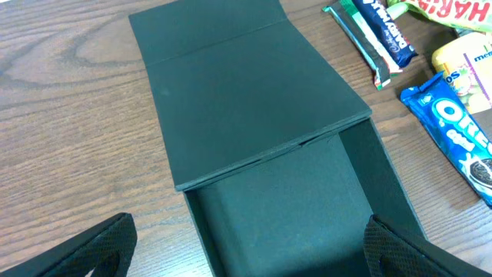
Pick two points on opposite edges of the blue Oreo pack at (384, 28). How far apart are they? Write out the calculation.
Physical size ≈ 2.9 cm
Edge pixels: (375, 35), (394, 23)
Size in the image = √((394 − 375)² + (35 − 23)²) = 22 px
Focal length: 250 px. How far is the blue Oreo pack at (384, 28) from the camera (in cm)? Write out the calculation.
Depth = focal length × physical size ÷ size in the image = 250 × 2.9 ÷ 22 = 33.0 cm
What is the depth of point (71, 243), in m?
0.068
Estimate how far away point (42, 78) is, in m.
0.307
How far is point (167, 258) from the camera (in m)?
0.283
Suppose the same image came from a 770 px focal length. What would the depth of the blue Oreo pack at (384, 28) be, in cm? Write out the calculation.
Depth = focal length × physical size ÷ size in the image = 770 × 2.9 ÷ 22 = 101.5 cm
